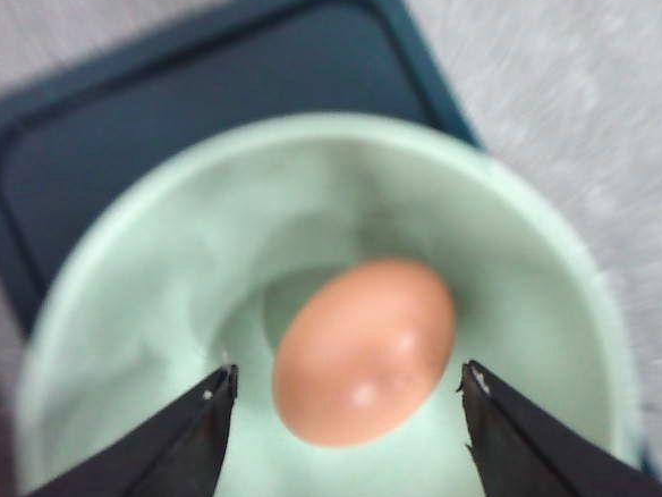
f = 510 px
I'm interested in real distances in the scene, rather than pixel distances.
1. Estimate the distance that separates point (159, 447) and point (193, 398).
It's about 1.9 centimeters.
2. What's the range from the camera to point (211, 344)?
16.8 centimeters from the camera.
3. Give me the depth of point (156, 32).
Close to 18.6 centimeters.
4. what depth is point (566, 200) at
Approximately 18.9 centimeters.
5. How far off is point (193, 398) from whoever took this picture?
The camera is 10.7 centimeters from point (193, 398).
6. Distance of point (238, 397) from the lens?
It's 17.1 centimeters away.
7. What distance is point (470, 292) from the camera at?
Looks like 15.2 centimeters.
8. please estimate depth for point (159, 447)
Depth: 8.8 centimeters.
